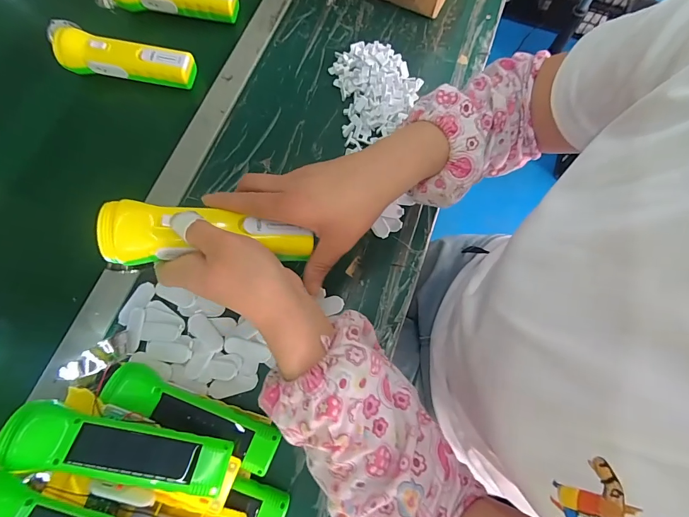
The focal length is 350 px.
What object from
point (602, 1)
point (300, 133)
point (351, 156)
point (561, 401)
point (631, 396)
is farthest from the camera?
point (602, 1)

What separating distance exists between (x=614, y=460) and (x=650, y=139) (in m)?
0.177

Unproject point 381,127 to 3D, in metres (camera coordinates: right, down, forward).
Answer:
(0.048, -0.170, 0.457)

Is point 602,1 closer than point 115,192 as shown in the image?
No

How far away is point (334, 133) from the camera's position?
464 millimetres

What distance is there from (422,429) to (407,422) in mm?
30

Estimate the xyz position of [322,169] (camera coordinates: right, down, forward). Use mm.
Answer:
(-18, -73, 287)

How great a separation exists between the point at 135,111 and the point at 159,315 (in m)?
0.323

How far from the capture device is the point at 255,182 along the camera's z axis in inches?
11.89

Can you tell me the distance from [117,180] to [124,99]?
0.115m

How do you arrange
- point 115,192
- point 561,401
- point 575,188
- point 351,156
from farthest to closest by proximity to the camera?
point 115,192
point 351,156
point 575,188
point 561,401

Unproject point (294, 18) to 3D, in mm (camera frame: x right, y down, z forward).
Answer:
(-72, -349, 513)

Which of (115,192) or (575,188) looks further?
(115,192)

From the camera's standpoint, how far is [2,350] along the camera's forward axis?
39.5 centimetres

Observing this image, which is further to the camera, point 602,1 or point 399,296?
point 602,1

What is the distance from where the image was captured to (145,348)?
0.371 meters

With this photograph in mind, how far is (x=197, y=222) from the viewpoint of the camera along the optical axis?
0.260m

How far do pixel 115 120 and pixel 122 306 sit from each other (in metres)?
0.298

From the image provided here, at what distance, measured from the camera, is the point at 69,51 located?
0.445m

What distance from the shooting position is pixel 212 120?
463mm

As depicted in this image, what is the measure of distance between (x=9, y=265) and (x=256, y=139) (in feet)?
1.088

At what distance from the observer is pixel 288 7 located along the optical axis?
51.7cm

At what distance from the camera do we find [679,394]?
0.160 meters
